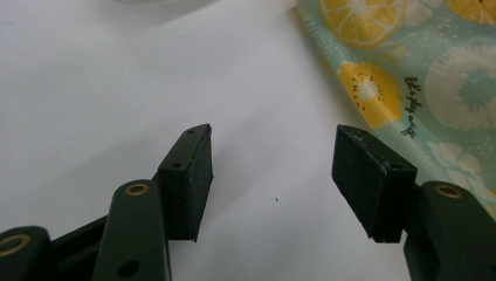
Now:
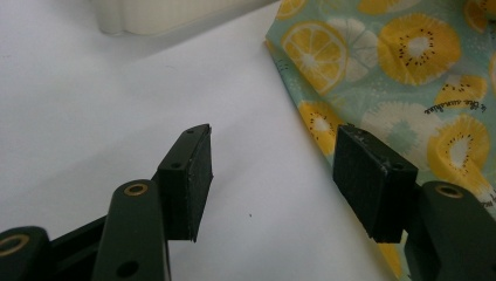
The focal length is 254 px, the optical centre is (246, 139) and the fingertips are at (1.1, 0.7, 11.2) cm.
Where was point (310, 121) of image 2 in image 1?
[353, 88]
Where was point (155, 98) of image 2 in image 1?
[170, 73]
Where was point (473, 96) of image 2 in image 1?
out of view
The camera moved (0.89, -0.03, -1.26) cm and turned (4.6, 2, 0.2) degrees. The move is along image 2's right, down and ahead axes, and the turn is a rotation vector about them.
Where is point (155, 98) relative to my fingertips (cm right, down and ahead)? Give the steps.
In image 1: (170, 73)
Lens distortion: small
Without the rotation = (170, 73) rotated by (-4.6, -2, -0.2) degrees = (161, 94)
Parallax in x = 161 - 155 = 6 px, too small to triangulate
Depth by eye ≈ 15.7 cm
Right of the camera = (x - centre x) * depth / focal length = (155 - 246) * 15.7 / 254 = -5.6 cm
Down from the camera = (y - centre y) * depth / focal length = (98 - 139) * 15.7 / 254 = -2.5 cm
From the fingertips = (right, down, depth) - fingertips = (-5.6, -2.5, 15.7) - (1.1, 0.7, 11.2) = (-6.7, -3.2, 4.5) cm
Between the fingers? no
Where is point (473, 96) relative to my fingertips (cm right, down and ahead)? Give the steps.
In image 1: out of view, so can't triangulate
Depth by eye ≈ 14.5 cm
Right of the camera = (x - centre x) * depth / focal length = (473 - 246) * 14.5 / 254 = 13.0 cm
Down from the camera = (y - centre y) * depth / focal length = (96 - 139) * 14.5 / 254 = -2.5 cm
From the fingertips = (right, down, depth) - fingertips = (13.0, -2.5, 14.5) - (1.1, 0.7, 11.2) = (11.9, -3.2, 3.3) cm
Between the fingers? no
